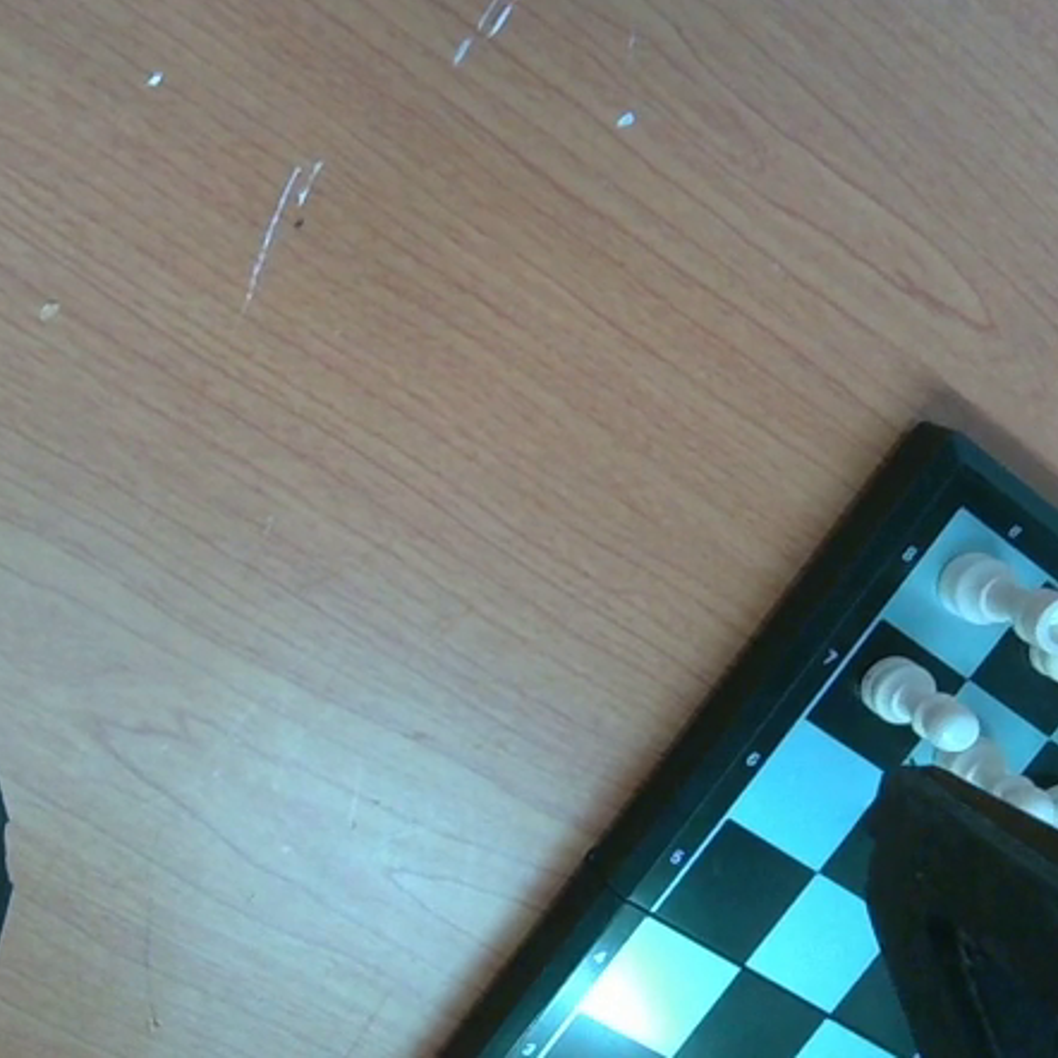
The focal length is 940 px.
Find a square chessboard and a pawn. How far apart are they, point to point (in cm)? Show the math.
Square chessboard: pixel (709, 932), depth ≈ 24.3 cm
Pawn: pixel (901, 692), depth ≈ 22.4 cm
Difference across the image ≈ 7.8 cm
Depth difference = 24.3 − 22.4 = 1.9 cm
Total distance = √(difference across the image² + depth difference²) = √(7.8² + 1.9²) = 8.0 cm
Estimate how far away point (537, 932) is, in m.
0.252
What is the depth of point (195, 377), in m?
0.213
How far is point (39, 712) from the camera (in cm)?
22.4
